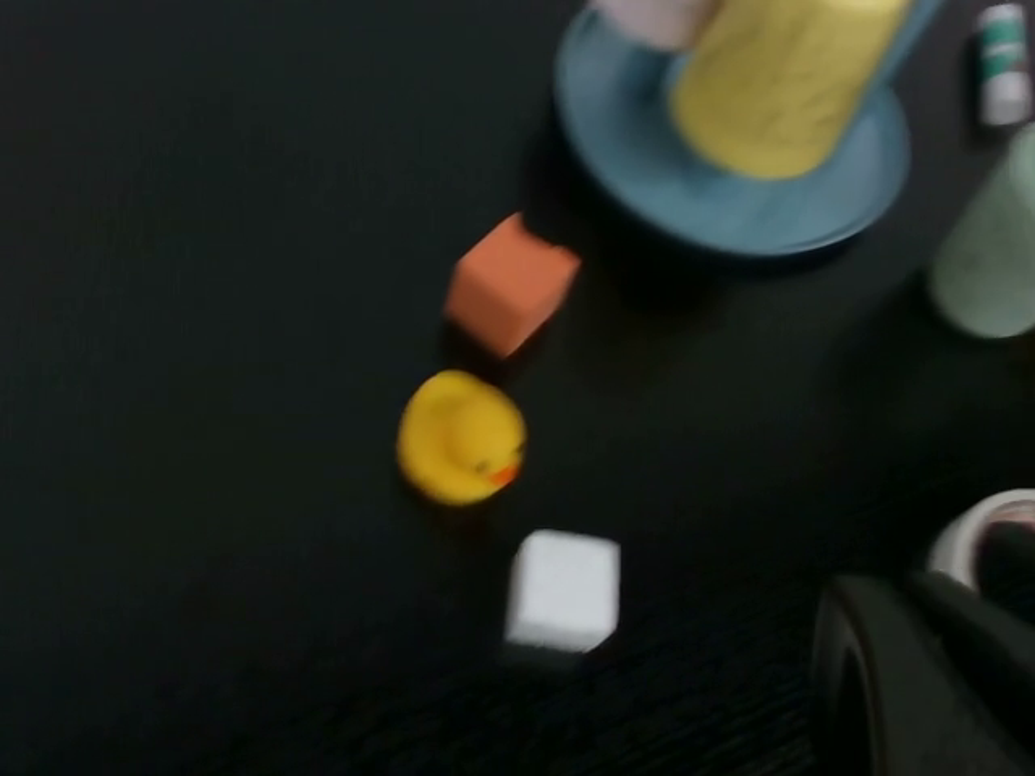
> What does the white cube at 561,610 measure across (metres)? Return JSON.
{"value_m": 0.04}
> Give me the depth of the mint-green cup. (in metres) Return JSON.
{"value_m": 0.52}
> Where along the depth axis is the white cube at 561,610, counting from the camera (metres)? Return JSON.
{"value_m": 0.39}
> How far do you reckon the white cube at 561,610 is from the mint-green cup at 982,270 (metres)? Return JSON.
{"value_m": 0.31}
